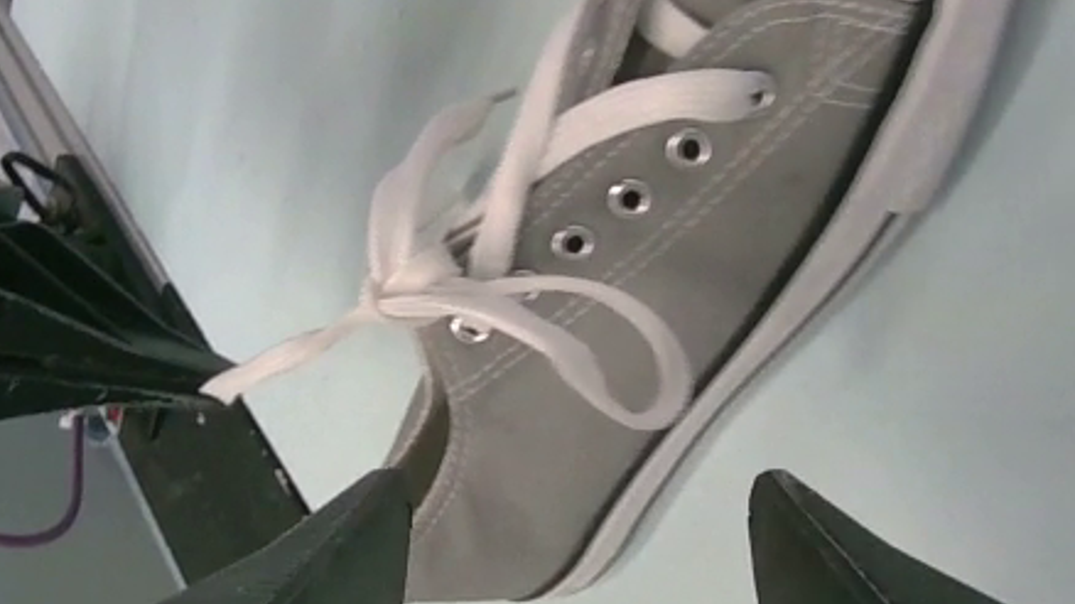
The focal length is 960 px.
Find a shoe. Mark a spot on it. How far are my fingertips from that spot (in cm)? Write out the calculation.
Where the fingertips would meet: at (577, 485), depth ~ 14.9 cm
Shoe: at (739, 119), depth ~ 19.0 cm
Forward = object depth - fingertip depth = 19.0 - 14.9 = 4.1 cm
Right of the fingertips ~ 3.2 cm
Down from the fingertips ~ -6.8 cm
Distance = sqrt(forward**2 + right**2 + down**2) = sqrt(4.1**2 + 3.2**2 + (-6.8)**2) = 8.6 cm
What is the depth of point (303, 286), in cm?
41.4
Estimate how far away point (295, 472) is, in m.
0.429
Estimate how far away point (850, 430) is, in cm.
23.3
